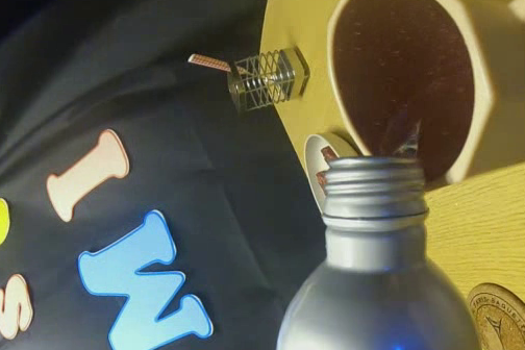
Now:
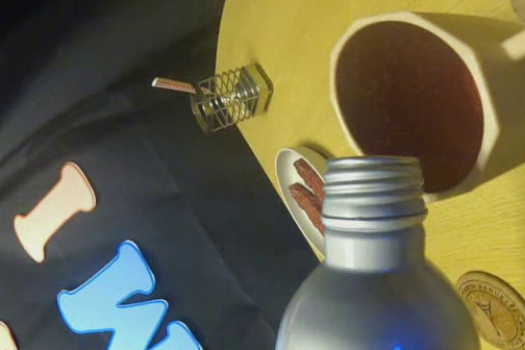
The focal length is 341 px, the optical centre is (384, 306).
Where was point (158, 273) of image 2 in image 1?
[180, 245]
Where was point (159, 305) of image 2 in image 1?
[177, 277]
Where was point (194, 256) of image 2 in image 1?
[218, 234]
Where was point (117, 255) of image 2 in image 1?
[142, 223]
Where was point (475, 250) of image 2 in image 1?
[492, 261]
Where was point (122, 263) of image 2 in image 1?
[146, 231]
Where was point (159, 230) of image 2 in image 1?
[187, 203]
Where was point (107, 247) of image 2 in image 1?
[134, 214]
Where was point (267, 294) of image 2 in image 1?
[282, 279]
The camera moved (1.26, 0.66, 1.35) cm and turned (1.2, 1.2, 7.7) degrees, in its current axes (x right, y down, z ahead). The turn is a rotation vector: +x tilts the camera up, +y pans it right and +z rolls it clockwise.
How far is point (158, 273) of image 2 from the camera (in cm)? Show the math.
In image 1: (180, 245)
Lens distortion: too large to triangulate
Depth: about 62.7 cm
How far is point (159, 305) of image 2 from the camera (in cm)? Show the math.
In image 1: (177, 277)
Lens distortion: too large to triangulate
Depth: about 63.0 cm
